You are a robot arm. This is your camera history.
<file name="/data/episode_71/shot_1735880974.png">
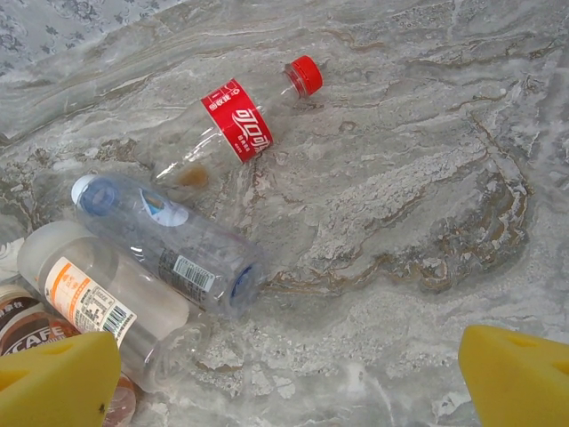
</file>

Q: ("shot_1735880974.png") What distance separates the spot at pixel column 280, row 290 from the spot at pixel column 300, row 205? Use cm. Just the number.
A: 6.8
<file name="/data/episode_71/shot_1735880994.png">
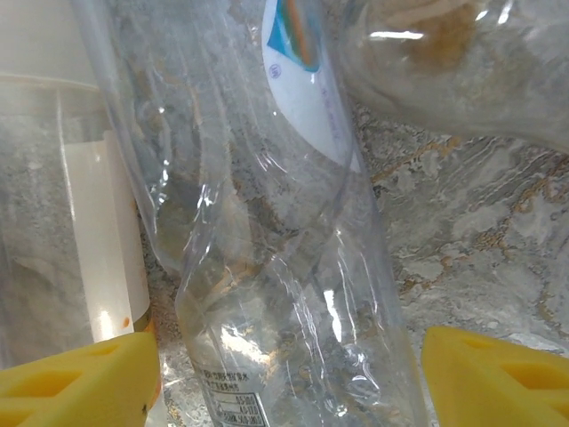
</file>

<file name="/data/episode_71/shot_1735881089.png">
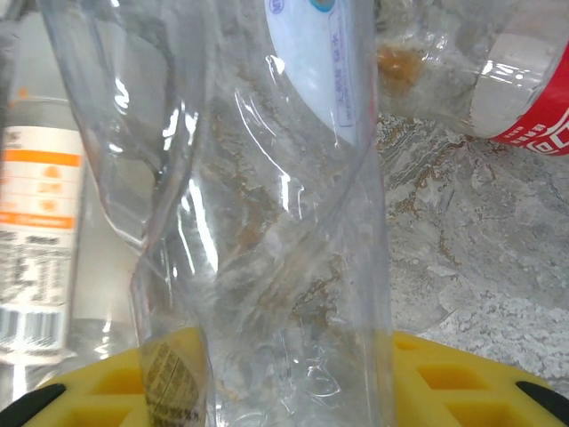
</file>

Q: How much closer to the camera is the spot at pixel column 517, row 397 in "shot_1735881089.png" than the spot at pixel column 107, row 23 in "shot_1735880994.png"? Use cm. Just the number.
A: 5.8
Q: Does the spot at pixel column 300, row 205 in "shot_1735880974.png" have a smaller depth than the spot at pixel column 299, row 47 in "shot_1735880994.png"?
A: No
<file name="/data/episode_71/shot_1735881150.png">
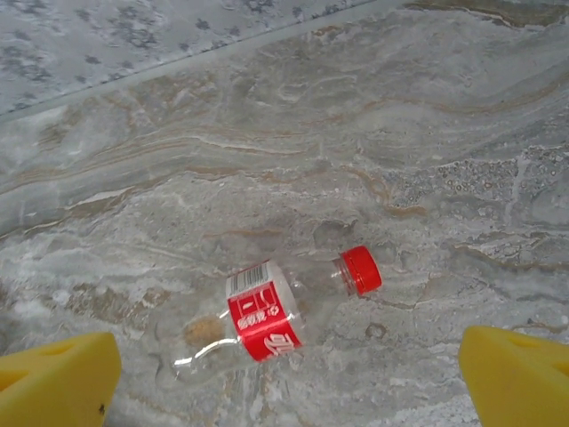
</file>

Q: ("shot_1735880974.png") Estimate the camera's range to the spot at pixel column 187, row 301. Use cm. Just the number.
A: 24.4
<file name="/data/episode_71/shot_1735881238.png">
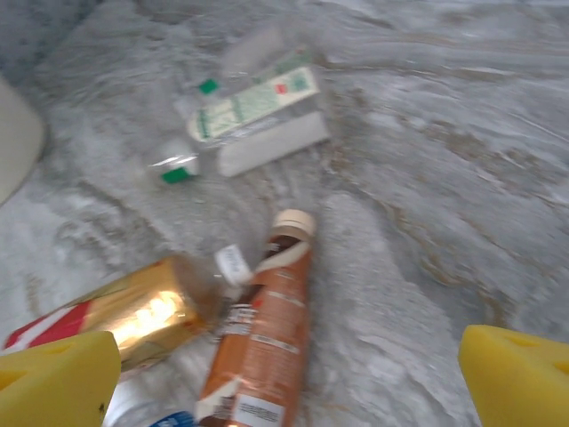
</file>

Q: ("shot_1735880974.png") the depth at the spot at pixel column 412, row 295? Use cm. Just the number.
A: 23.0
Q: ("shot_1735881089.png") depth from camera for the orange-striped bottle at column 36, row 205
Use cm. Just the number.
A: 12.2
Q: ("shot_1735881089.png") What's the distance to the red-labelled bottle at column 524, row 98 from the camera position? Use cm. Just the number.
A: 12.8
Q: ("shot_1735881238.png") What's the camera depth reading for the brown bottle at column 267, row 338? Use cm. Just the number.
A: 20.9
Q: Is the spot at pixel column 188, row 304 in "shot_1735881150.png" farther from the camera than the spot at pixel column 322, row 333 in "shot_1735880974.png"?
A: Yes
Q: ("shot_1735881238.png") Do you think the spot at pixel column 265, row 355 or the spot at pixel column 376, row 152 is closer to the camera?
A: spot at pixel column 265, row 355
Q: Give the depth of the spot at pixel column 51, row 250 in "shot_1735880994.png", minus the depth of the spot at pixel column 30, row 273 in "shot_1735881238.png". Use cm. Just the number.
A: -22.0
